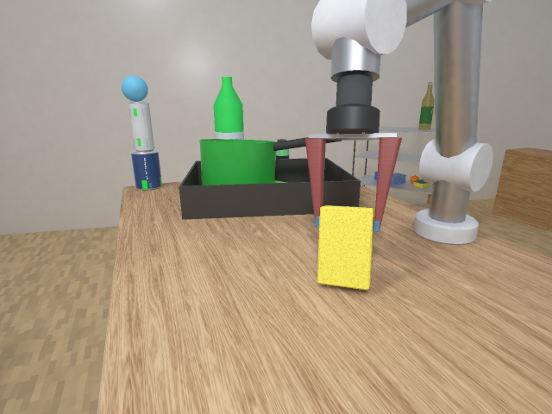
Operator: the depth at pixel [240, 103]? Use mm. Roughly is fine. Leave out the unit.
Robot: 980
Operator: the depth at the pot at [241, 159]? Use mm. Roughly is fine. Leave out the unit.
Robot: 784
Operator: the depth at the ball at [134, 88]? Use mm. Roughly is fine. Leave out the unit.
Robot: 872
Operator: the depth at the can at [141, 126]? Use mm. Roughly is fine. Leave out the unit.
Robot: 905
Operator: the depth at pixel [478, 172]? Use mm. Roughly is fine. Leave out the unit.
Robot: 564
